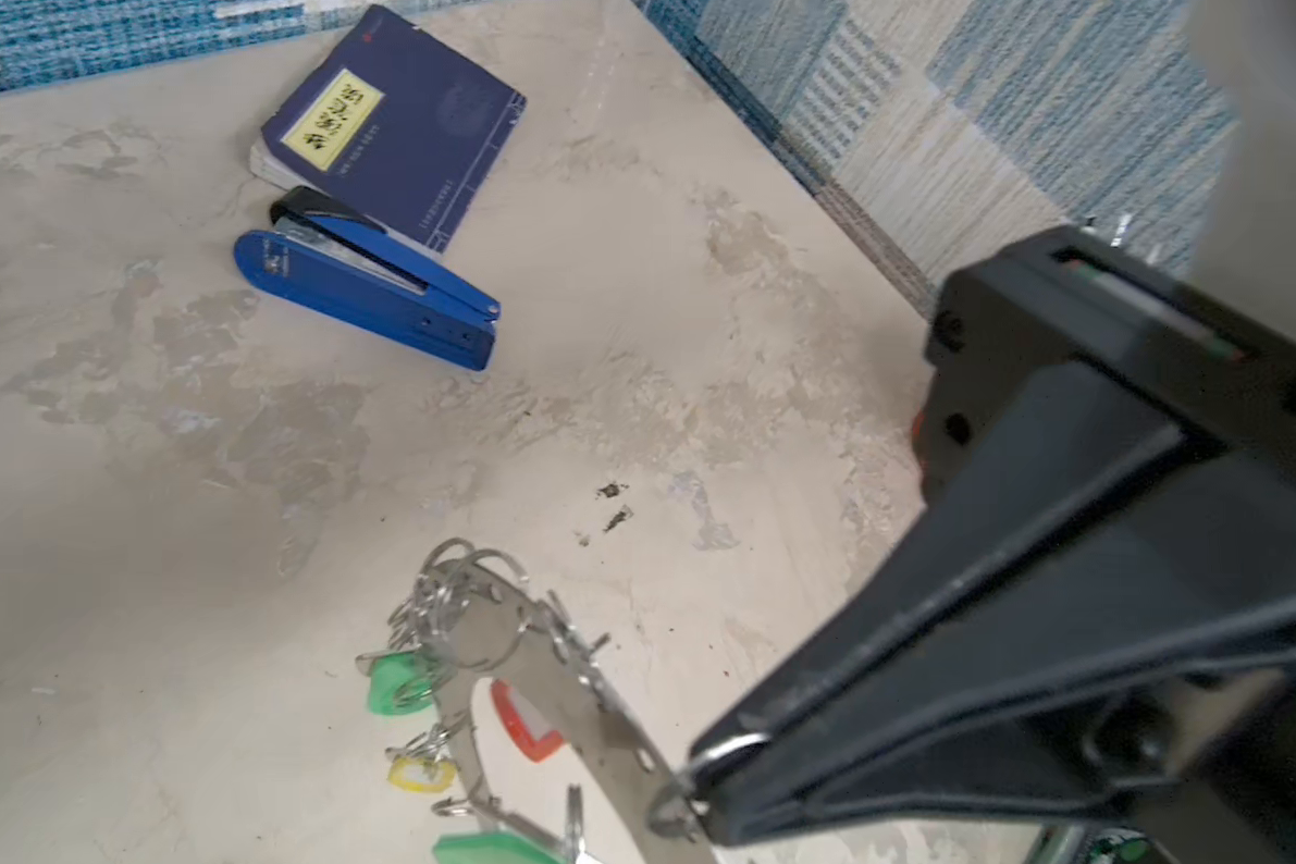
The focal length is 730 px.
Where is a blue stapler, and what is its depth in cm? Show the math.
Pixel: (328, 260)
Edges: (353, 324), (388, 233)
Span in pixels = sqrt((388 - 353)^2 + (324 - 233)^2) = 97 px
Real span: about 5.7 cm
Distance = focal length * real span / span in pixels = 730 * 5.7 / 97 = 42.9 cm
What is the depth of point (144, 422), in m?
0.382
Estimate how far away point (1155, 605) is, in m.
0.089
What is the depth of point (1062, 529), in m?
0.101
